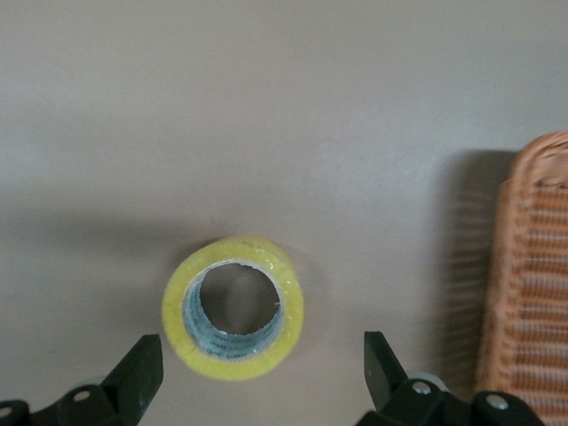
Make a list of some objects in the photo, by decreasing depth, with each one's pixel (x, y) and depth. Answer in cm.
brown wicker basket: [524, 351], 29.6 cm
yellow tape roll: [214, 353], 26.2 cm

